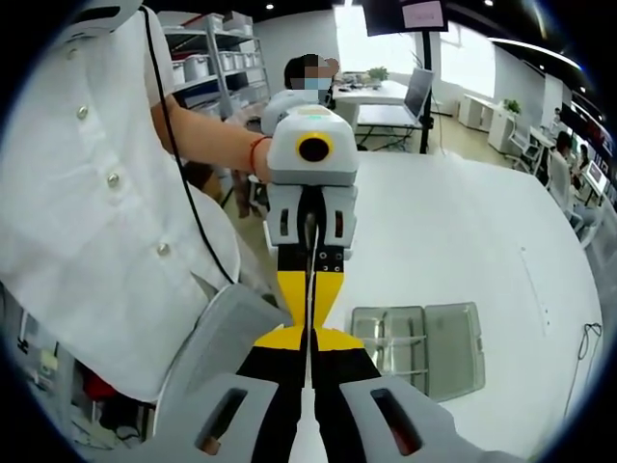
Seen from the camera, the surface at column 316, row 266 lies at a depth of 6 inches.
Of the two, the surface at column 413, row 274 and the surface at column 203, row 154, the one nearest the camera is the surface at column 203, row 154.
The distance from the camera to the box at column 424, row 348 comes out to 9 inches.
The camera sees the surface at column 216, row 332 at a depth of 8 inches.
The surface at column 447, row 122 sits 122 inches from the camera.
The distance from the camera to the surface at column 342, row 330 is 12 inches.
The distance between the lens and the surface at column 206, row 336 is 8 inches.
